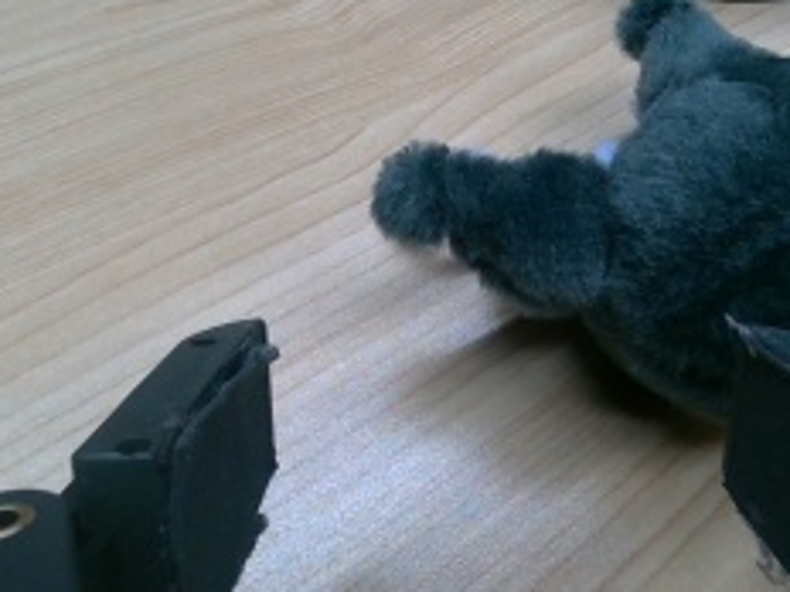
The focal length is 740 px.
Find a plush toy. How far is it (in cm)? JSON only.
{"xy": [727, 219], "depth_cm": 10.7}
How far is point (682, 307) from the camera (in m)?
0.111
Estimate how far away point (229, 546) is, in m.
0.085
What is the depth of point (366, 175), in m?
0.180
